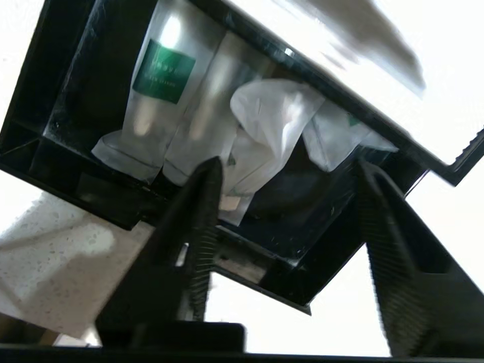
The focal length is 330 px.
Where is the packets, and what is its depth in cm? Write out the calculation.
Pixel: (160, 96)
Edge pixels: (132, 76), (188, 102)
Apparent size = sqrt((188 - 132)^2 + (102 - 76)^2) = 62 px
Physical size ≈ 3.2 cm
Distance from the camera = focal length * physical size / apparent size = 330 * 3.2 / 62 = 17.0 cm
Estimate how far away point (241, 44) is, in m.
0.17
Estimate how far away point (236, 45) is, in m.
0.17
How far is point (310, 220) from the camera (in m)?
0.23
